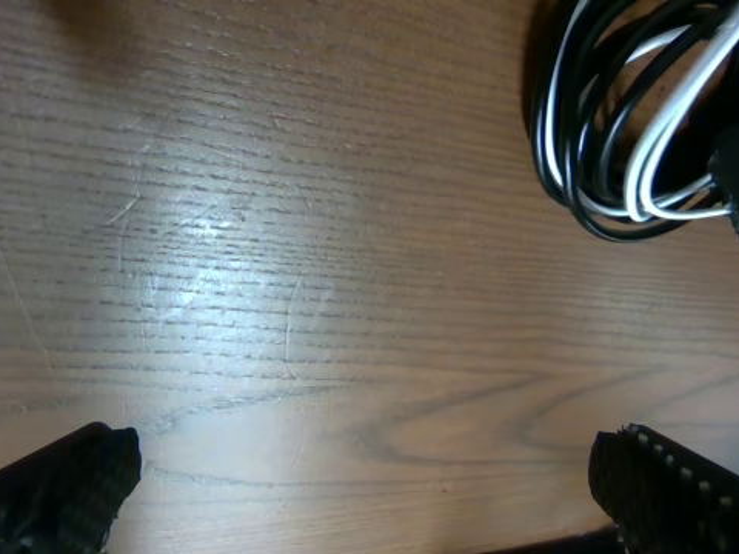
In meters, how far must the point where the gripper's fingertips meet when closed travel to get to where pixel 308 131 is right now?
0.10

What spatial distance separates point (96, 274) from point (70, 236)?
0.01 metres

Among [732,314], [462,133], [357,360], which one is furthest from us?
[732,314]

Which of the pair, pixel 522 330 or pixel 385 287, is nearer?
pixel 385 287

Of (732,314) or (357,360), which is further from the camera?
(732,314)

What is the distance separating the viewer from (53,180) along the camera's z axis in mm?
137

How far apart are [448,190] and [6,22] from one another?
131 mm

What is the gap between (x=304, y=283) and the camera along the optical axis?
18.2 cm

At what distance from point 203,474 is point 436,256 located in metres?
0.15

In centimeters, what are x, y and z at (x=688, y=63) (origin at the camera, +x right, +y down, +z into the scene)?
(11.2, -7.5, 17.4)

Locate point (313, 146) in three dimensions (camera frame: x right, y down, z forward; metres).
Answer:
(-0.017, -0.040, 0.153)

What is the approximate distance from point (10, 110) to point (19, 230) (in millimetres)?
35

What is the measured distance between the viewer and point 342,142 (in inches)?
6.11

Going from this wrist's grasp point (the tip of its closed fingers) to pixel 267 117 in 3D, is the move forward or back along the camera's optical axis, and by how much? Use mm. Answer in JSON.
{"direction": "forward", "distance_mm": 49}

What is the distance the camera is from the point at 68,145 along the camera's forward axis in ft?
0.44

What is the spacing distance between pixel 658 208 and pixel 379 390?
0.451 ft

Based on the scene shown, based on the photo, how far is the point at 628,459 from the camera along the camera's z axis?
0.09 metres

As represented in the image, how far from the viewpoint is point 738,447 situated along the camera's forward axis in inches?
15.94

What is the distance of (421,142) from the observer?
16.3cm

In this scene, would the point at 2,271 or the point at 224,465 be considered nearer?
the point at 2,271

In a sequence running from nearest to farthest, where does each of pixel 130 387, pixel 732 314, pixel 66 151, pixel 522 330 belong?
pixel 66 151
pixel 130 387
pixel 522 330
pixel 732 314

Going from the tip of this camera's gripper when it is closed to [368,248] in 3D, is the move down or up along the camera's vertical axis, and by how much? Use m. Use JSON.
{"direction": "up", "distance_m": 0.044}

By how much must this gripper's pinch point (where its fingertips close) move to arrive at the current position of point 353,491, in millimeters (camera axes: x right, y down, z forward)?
(-8, 85, 180)

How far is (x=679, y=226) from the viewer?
225 millimetres

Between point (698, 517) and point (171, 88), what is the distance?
0.477ft

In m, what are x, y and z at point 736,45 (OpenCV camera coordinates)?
(0.127, -0.080, 0.171)

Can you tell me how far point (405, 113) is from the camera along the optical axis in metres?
0.15
